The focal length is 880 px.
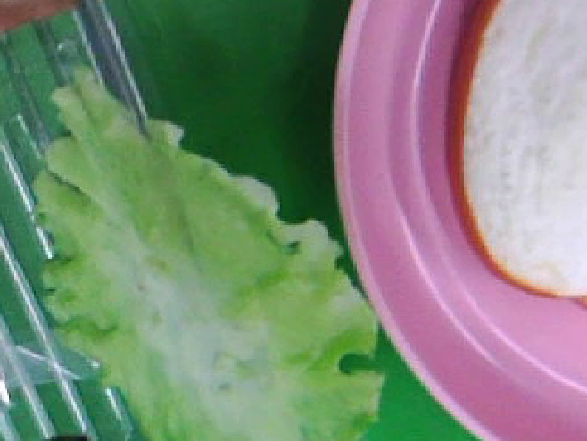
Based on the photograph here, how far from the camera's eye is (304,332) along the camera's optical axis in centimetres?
17.4

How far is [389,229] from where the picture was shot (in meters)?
0.221

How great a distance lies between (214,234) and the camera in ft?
0.574

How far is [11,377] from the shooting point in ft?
0.848

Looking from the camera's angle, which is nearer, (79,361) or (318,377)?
(318,377)

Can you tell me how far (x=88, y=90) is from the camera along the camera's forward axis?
18.4cm

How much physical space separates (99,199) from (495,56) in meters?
0.101

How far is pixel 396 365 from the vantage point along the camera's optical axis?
25.2 cm

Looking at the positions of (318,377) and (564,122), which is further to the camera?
(564,122)

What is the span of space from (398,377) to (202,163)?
11.2 centimetres

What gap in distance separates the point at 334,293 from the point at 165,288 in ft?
0.159

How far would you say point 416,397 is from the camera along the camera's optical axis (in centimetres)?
25.4

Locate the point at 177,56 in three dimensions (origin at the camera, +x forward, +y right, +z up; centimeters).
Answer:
(23.3, -3.0, 4.2)

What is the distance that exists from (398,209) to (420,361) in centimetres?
3.9

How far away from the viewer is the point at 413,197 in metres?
0.228

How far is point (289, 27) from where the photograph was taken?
9.04 inches

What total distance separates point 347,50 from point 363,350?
7.0 centimetres

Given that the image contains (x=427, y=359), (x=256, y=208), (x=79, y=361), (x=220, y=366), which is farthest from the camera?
(x=79, y=361)

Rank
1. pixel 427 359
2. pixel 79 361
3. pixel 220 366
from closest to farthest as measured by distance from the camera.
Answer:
pixel 220 366 → pixel 427 359 → pixel 79 361

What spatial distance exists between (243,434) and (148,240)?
49mm

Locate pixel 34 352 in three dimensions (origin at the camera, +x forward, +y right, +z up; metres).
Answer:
(0.256, -0.074, -0.038)

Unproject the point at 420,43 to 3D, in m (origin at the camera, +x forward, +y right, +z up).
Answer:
(0.215, 0.031, 0.043)

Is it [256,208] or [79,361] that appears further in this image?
[79,361]
